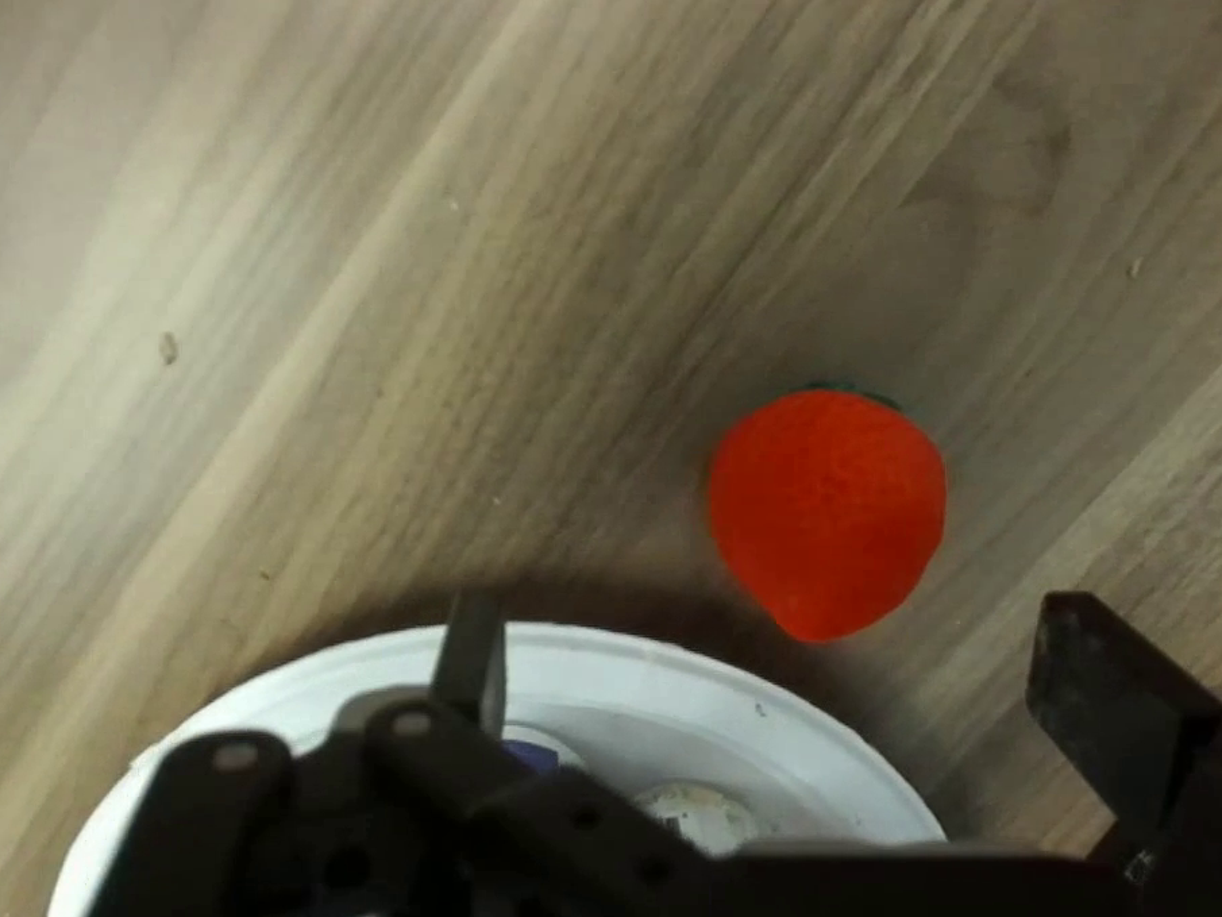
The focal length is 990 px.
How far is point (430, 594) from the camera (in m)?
0.216
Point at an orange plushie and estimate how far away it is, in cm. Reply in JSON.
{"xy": [829, 515], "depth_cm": 17.2}
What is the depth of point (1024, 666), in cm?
22.9
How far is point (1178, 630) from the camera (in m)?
0.227
